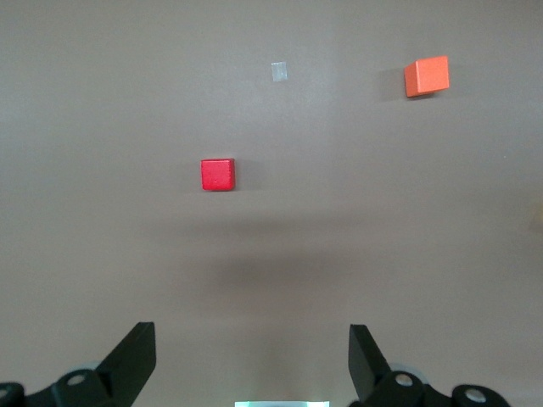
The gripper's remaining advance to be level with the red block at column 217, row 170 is 38.0 cm.
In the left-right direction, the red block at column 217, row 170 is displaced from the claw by 8.2 cm left.
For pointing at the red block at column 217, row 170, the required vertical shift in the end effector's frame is up.
